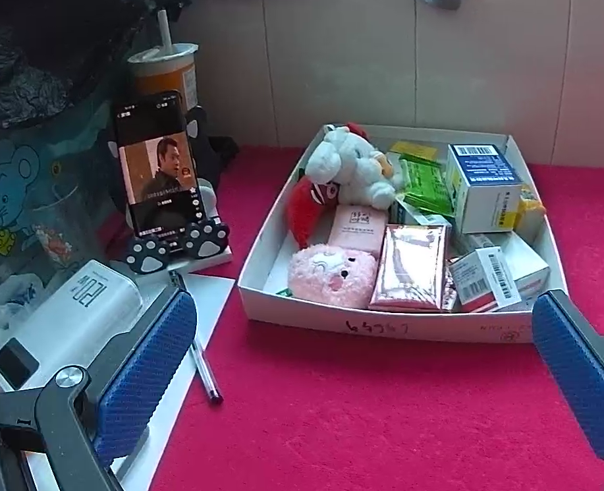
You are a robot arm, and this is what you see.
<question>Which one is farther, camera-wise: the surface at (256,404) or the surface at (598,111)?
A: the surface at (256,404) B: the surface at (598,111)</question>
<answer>B: the surface at (598,111)</answer>
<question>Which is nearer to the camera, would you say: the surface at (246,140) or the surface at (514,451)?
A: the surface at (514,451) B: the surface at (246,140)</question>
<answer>A: the surface at (514,451)</answer>
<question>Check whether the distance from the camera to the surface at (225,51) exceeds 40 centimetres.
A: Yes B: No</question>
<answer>A: Yes</answer>
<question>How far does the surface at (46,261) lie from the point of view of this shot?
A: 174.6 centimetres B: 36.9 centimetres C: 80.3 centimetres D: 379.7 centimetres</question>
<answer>B: 36.9 centimetres</answer>
